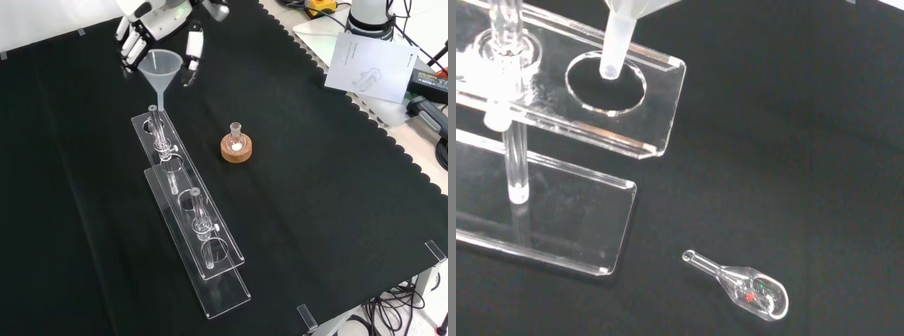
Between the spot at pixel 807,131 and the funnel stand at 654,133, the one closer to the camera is the funnel stand at 654,133.
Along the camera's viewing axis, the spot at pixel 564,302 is 36.0 cm out.
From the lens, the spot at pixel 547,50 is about 24.9 cm away.
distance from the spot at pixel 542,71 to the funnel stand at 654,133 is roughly 7.2 cm
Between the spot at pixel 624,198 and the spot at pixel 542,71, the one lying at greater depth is the spot at pixel 624,198.
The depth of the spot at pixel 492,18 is 22.4 cm.
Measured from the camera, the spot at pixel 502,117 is 24.6 cm away.
